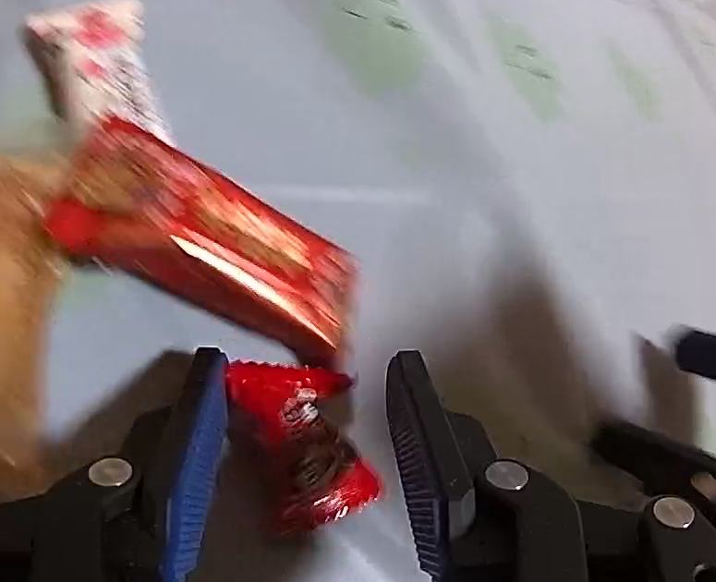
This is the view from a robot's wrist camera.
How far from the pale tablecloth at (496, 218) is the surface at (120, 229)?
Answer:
Approximately 12.6 cm.
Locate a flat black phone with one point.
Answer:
I can't answer that: there isn't a flat black phone in the photo.
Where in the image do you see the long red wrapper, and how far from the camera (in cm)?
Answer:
(210, 241), 11.9 cm
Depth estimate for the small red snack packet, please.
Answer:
Close to 11.0 cm.
